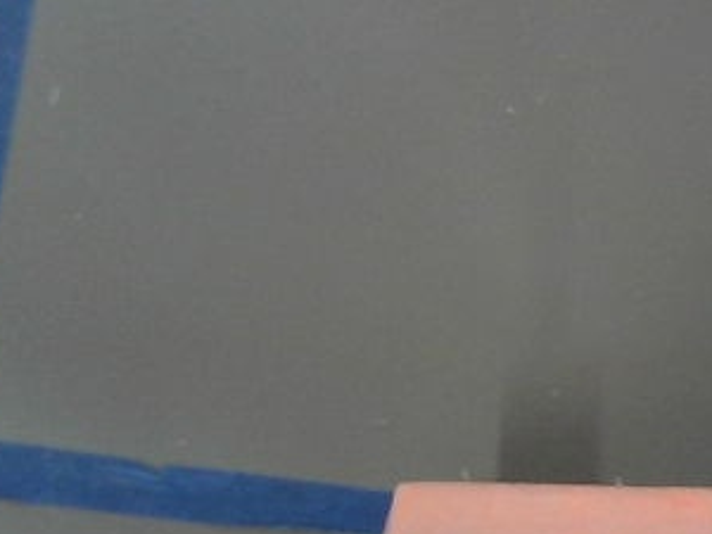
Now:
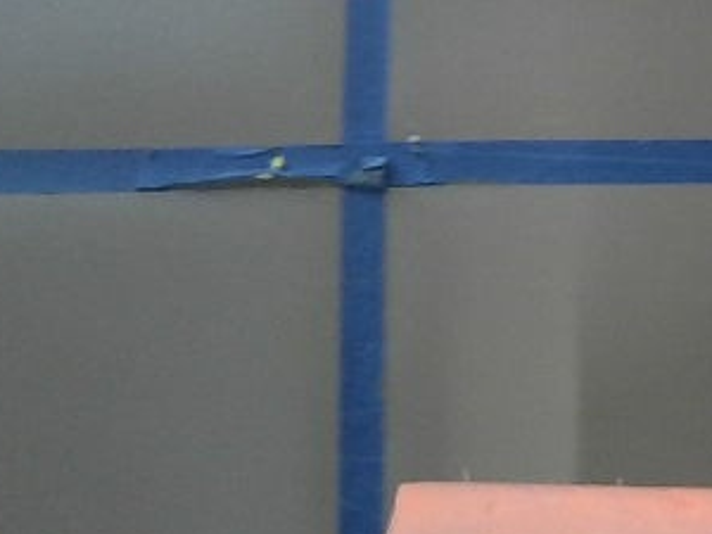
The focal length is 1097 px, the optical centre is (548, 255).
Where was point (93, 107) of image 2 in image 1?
out of view
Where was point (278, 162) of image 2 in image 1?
out of view
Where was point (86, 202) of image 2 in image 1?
out of view
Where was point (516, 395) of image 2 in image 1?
out of view
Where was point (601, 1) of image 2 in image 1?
out of view
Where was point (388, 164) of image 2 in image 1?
out of view
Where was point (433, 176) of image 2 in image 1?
out of view
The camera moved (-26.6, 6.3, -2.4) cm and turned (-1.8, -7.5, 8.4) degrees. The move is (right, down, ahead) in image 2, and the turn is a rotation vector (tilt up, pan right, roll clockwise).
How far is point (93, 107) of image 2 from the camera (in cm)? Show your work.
In image 1: out of view, so can't triangulate
Depth ≈ 24.5 cm
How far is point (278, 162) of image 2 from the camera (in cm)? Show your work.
In image 1: out of view, so can't triangulate
Depth ≈ 24.3 cm
